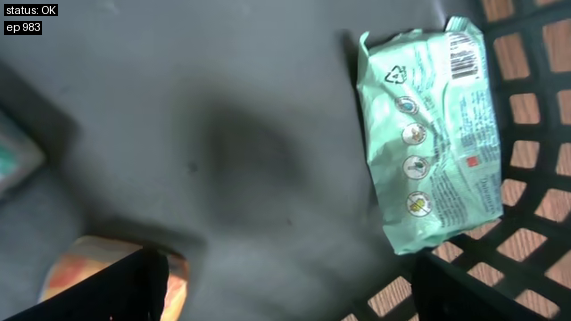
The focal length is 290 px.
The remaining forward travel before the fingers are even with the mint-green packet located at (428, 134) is 7.2 cm.
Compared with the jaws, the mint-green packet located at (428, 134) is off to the right.
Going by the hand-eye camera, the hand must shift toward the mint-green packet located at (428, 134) up.
